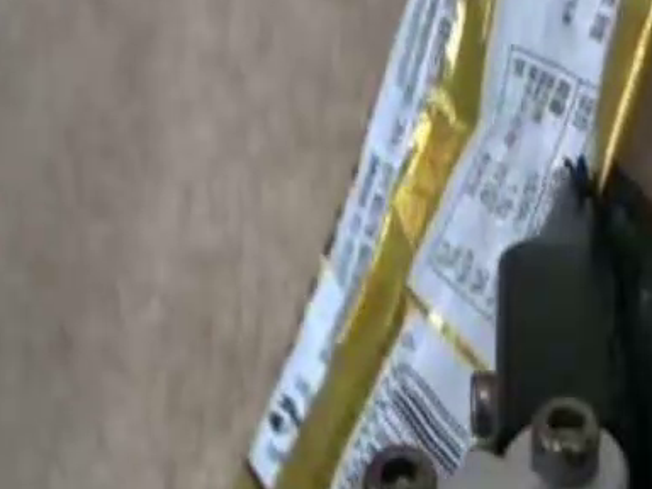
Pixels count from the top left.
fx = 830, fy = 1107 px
### Which is closer: the spot at column 191, row 416, the spot at column 576, row 393?
1: the spot at column 191, row 416 2: the spot at column 576, row 393
2

### Which is closer: the spot at column 593, row 131, the spot at column 532, row 442?
1: the spot at column 593, row 131 2: the spot at column 532, row 442
2

### Which is closer: the spot at column 28, row 376, the spot at column 483, row 233?
1: the spot at column 483, row 233 2: the spot at column 28, row 376
1

### Looking at this photo, what's the depth of the spot at column 209, row 101?
1: 0.110 metres 2: 0.220 metres
2

### Report the point-to-point distance between the spot at column 209, row 101 and the spot at column 191, row 416.
1: 0.087 metres 2: 0.059 metres
2

### Length of the straight line joining the spot at column 28, row 376 and the spot at column 576, row 393?
1: 0.170 metres 2: 0.077 metres
1

